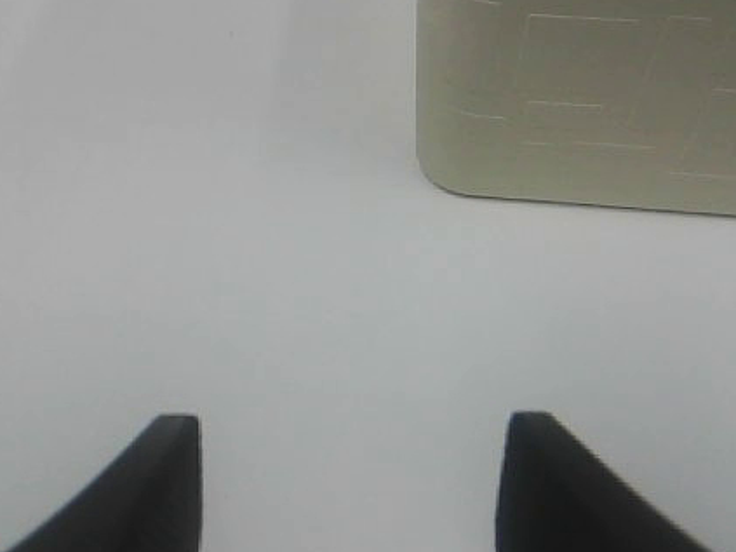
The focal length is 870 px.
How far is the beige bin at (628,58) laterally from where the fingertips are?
11.8 cm to the right
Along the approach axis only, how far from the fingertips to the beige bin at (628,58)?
~25.5 cm
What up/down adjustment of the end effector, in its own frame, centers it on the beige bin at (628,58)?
1.9 cm up
